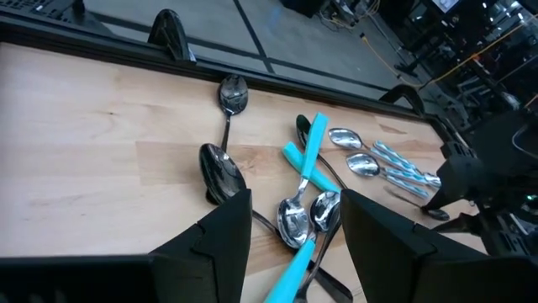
<question>Would moving the gripper 20 cm in its pointing direction leave it still before the dark spoon located at (223, 177)? Answer yes or no.</question>
<answer>no</answer>
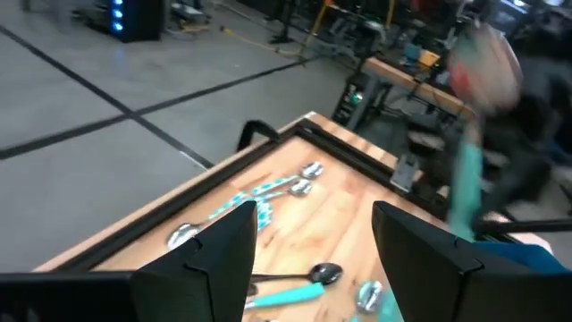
<question>Would moving the gripper 50 cm in its pointing direction leave it still before the dark spoon located at (324, 274)? Answer yes or no.</question>
<answer>no</answer>
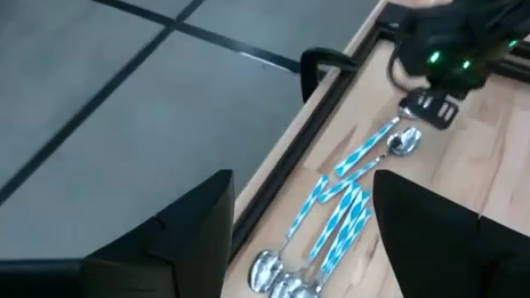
<question>Would moving the gripper 70 cm in its pointing direction leave it still before the spoon located at (267, 266)? Answer yes or no.</question>
<answer>no</answer>
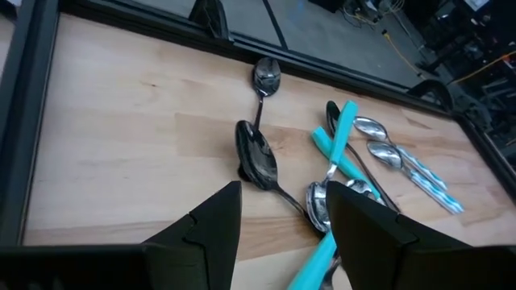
<question>Would moving the gripper 9 cm in its pointing direction leave it still before the black spoon located at (266, 75)? Answer yes or no.</question>
<answer>yes</answer>
